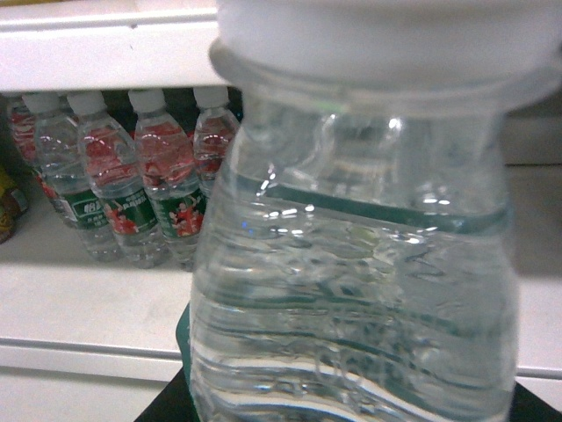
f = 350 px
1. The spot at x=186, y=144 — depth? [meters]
0.364 m from the camera.
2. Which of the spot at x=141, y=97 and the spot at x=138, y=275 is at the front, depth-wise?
The spot at x=141, y=97 is nearer the lens.
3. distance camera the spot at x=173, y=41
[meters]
It's 0.184 m away.
